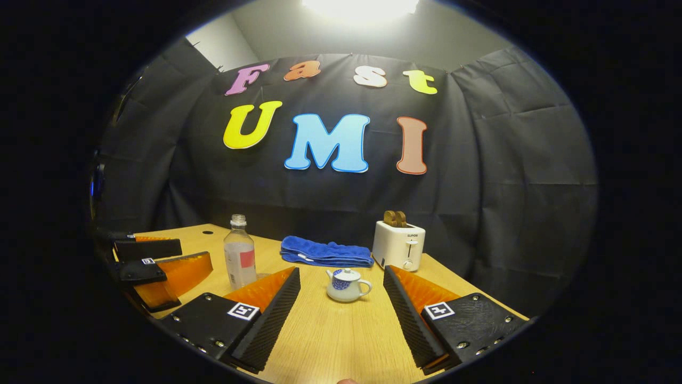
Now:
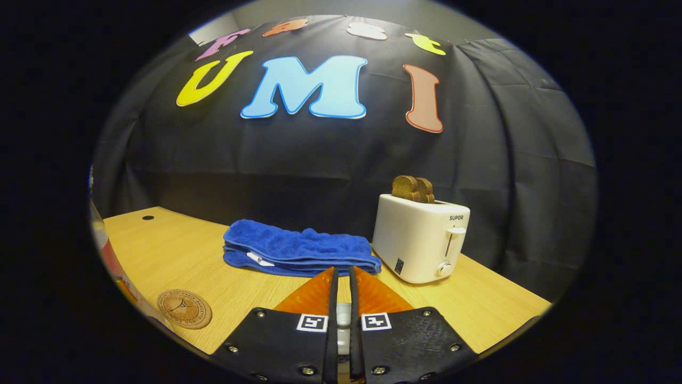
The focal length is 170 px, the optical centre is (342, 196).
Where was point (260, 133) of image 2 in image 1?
[299, 180]
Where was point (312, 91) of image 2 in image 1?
[332, 150]
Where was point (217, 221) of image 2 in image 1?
[267, 236]
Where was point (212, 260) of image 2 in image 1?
[276, 258]
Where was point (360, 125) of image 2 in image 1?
[365, 174]
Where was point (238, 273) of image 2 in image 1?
[293, 265]
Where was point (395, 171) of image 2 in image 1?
[388, 206]
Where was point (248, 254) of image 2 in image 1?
[298, 255]
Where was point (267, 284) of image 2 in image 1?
[311, 269]
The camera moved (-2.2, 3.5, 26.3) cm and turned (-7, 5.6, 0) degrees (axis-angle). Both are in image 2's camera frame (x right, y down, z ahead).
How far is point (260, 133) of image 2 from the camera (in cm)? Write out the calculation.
In image 1: (299, 180)
Lens distortion: too large to triangulate
Depth by eye ~ 39.3 cm
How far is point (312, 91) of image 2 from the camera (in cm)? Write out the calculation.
In image 1: (332, 150)
Lens distortion: too large to triangulate
Depth by eye ~ 39.4 cm
